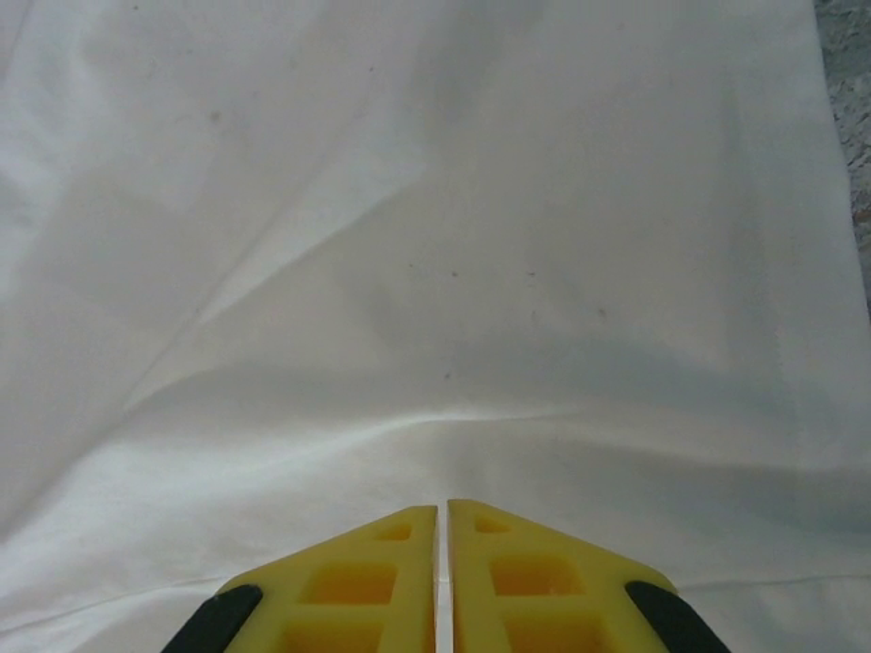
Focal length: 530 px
For a straight-on approach to the fabric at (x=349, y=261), what lateral and vertical repositioning does the gripper need first? Use cm. 3.1 left, 1.4 up
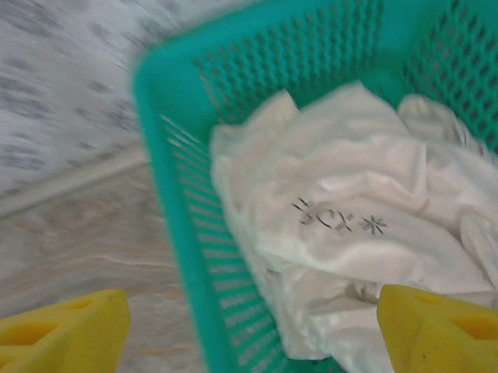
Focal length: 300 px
For a straight-on approach to the teal basket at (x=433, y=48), what lateral and vertical repositioning does the gripper need first? Use cm. 15.6 right, 6.9 up
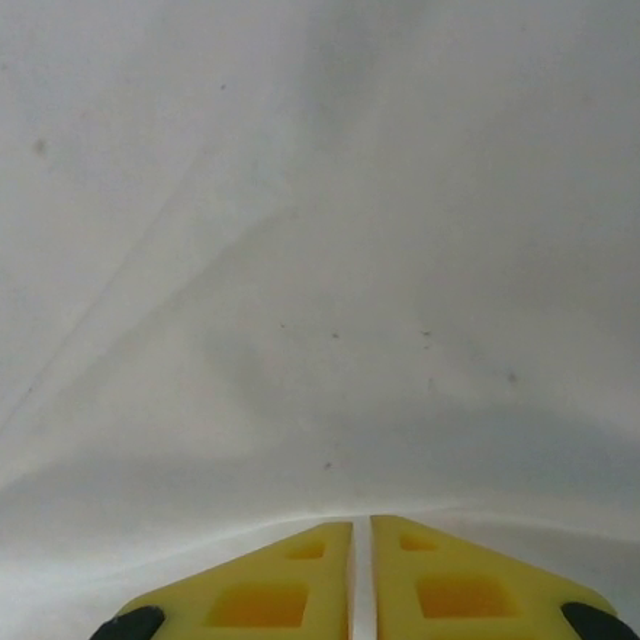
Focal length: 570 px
For a straight-on approach to the fabric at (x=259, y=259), what lateral and vertical repositioning does the gripper need first? Use cm. 2.8 left, 2.2 up
